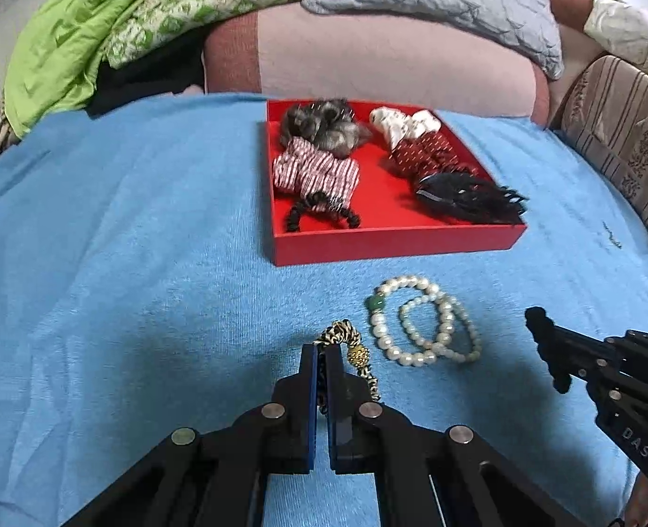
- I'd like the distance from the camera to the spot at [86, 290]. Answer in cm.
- around 17.7 centimeters
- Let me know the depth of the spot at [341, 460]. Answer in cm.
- around 5.8 centimeters
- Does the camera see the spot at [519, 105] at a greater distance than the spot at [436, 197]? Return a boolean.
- true
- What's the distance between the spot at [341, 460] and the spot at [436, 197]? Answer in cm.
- around 24.1 centimeters
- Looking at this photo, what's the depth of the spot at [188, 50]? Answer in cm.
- around 37.5 centimeters
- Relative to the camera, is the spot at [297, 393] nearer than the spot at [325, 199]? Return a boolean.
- true
